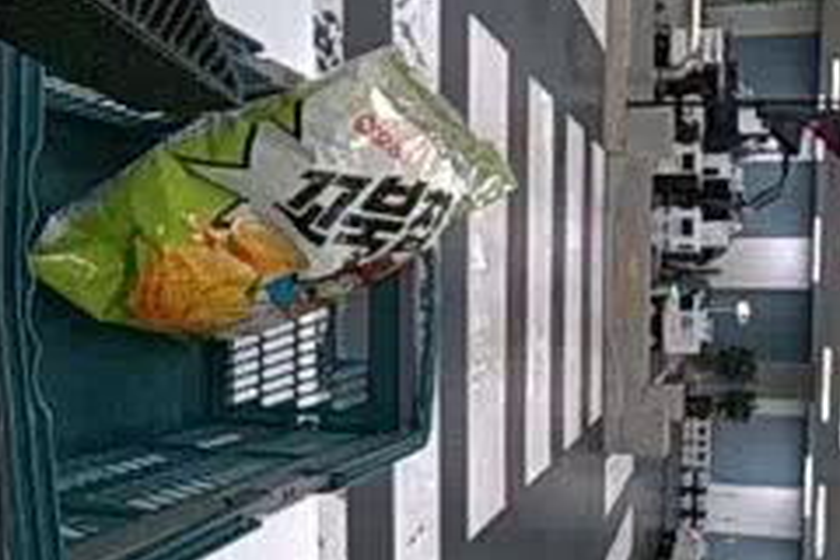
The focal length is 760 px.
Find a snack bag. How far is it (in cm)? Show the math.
Position in the image: (288, 201)
Endpoints: (71, 300), (458, 120)
Apparent size = √((458 − 71)² + (300 − 120)²) = 427 px
True size ≈ 21.3 cm
Depth = focal length × true size / apparent size = 760 × 21.3 / 427 = 37.9 cm
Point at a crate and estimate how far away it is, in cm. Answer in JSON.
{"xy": [113, 442], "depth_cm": 43.5}
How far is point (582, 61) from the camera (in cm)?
532.6
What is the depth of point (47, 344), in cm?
39.0
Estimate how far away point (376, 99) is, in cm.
33.1
